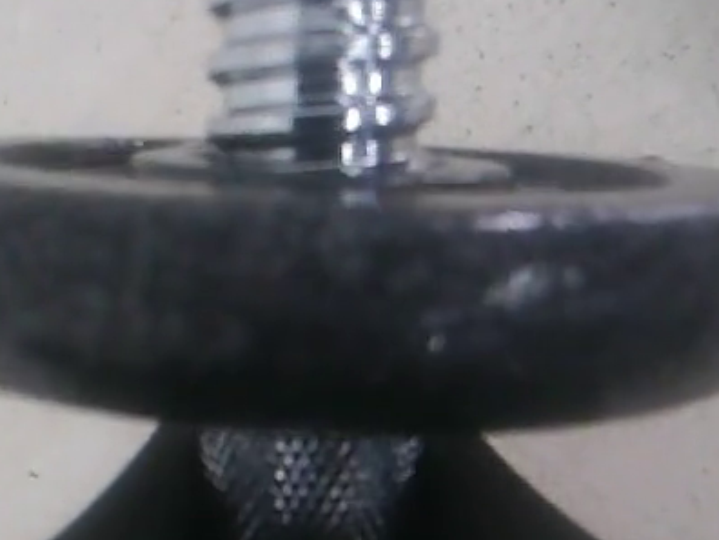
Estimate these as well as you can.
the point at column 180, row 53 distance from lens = 24 cm.
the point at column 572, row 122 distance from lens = 19 cm.
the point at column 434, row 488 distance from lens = 10 cm.
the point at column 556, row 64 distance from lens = 20 cm.
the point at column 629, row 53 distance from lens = 19 cm.
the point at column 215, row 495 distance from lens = 9 cm.
